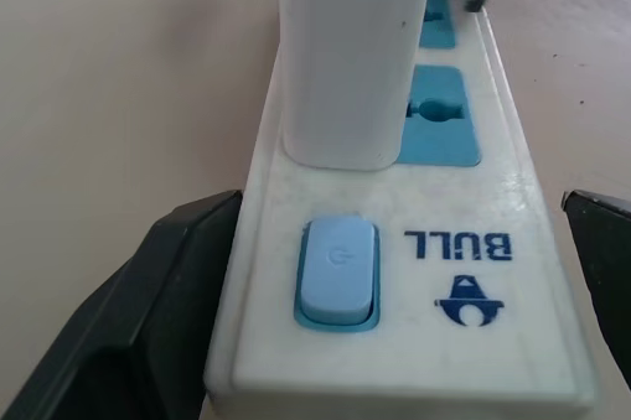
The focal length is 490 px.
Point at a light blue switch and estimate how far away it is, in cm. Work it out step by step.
Pixel: (337, 276)
Edges: (301, 270), (373, 270)
Span in pixels = 373 - 301 = 72 px
Actual span ~ 1.1 cm
Depth = focal length * actual span / span in pixels = 490 * 1.1 / 72 = 7.5 cm
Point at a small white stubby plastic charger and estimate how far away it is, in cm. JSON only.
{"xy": [467, 363], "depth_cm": 7.0}
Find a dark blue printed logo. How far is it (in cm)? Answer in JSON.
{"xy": [467, 294], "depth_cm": 7.7}
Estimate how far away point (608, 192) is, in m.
0.140
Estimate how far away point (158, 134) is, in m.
0.145
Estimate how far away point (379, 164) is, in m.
0.093
